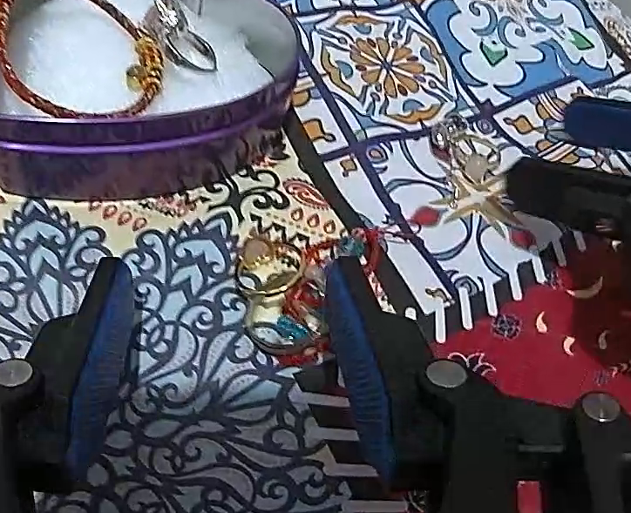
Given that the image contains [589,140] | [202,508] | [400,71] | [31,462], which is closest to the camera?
[31,462]

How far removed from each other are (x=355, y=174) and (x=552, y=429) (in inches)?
4.61

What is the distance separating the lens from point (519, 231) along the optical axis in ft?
0.565

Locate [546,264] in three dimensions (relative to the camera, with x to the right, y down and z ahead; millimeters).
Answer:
(75, 6, 162)

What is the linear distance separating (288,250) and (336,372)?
3.9 centimetres

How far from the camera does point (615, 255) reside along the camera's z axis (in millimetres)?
160

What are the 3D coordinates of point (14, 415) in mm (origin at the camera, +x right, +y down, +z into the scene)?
(-43, 26, 69)

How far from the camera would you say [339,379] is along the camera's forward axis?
0.132 meters

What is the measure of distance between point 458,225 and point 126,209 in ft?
0.346

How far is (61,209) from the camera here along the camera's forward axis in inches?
5.63

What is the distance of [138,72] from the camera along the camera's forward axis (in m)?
0.145

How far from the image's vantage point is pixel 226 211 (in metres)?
0.156

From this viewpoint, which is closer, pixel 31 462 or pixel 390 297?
pixel 31 462

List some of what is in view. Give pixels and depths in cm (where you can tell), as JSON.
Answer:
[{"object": "purple heart-shaped tin", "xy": [135, 134], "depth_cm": 13.1}, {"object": "silver ring", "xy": [179, 34]}, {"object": "red braided bracelet", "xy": [65, 47]}]

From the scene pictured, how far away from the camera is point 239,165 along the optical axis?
6.47 inches

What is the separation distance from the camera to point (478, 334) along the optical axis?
148 millimetres

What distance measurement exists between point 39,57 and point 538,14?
9.89 inches
